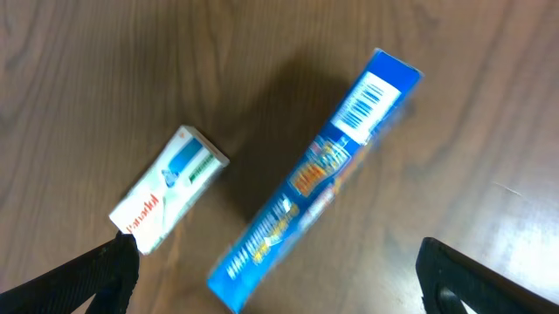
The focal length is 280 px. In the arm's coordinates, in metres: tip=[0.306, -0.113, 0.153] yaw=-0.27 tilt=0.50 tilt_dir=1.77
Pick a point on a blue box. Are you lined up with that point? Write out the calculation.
Blue box: pixel (318, 180)
Going straight down, the gripper lands at: (305, 221)
Offset right in the image ≈ 0.007 m
Offset up in the image ≈ 0.023 m
Image right, in the arm's axes = (cos(yaw), sin(yaw)) = (cos(-0.27), sin(-0.27)) = (0.964, -0.267)
Image up, in the arm's axes = (-sin(yaw), cos(yaw)) = (0.267, 0.964)
Move = offset right * image right + offset up * image up = 0.007 * (0.964, -0.267) + 0.023 * (0.267, 0.964) = (0.013, 0.020) m
New position = tip + move = (0.306, -0.113) + (0.013, 0.020) = (0.319, -0.093) m
Length of the move = sqrt(0.013^2 + 0.020^2) = 0.024 m
Lined up (within 0.02 m)? 0.024 >= 0.02, so no
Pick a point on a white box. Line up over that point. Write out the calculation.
White box: pixel (170, 187)
Going straight down, the gripper lands at: (305, 221)
Offset right in the image ≈ -0.136 m
Offset up in the image ≈ 0.007 m
Image right, in the arm's axes = (cos(yaw), sin(yaw)) = (cos(-0.27), sin(-0.27)) = (0.964, -0.267)
Image up, in the arm's axes = (-sin(yaw), cos(yaw)) = (0.267, 0.964)
Move = offset right * image right + offset up * image up = -0.136 * (0.964, -0.267) + 0.007 * (0.267, 0.964) = (-0.129, 0.043) m
New position = tip + move = (0.306, -0.113) + (-0.129, 0.043) = (0.177, -0.070) m
Length of the move = sqrt((-0.129)^2 + 0.043^2) = 0.136 m
Lined up before the move (within 0.02 m)? 0.136 >= 0.02, so no
